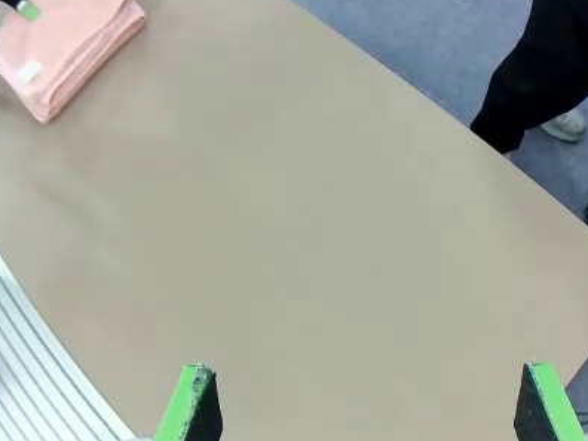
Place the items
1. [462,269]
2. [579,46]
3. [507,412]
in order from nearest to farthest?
[507,412]
[462,269]
[579,46]

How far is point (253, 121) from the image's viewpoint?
0.752 m

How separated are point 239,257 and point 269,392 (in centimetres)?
17.7

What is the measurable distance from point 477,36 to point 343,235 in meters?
1.364

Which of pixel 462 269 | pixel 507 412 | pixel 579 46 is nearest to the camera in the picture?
pixel 507 412

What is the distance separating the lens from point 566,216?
2.107 ft

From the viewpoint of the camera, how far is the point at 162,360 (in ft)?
2.212

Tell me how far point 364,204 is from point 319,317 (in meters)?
0.156

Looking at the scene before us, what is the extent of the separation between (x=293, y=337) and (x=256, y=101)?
0.337 meters

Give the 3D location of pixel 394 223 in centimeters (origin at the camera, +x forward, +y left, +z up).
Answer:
(67.7, -12.7, -0.4)

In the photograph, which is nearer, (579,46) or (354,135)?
(354,135)

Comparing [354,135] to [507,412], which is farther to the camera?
[354,135]

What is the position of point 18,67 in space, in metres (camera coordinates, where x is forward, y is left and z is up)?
(0.788, 0.459, 0.252)

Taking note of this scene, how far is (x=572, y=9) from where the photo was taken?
748 mm

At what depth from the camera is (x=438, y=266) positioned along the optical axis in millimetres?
652

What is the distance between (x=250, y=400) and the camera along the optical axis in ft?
2.106

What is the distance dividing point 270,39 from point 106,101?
27.6 cm

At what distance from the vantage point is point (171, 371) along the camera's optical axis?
0.668 meters

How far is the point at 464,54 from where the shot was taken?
171.6 cm

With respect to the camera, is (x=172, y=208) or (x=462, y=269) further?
(x=172, y=208)

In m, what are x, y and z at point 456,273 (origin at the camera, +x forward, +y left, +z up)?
(0.646, -0.202, -0.066)

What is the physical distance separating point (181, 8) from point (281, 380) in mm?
608

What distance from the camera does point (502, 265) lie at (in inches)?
25.16
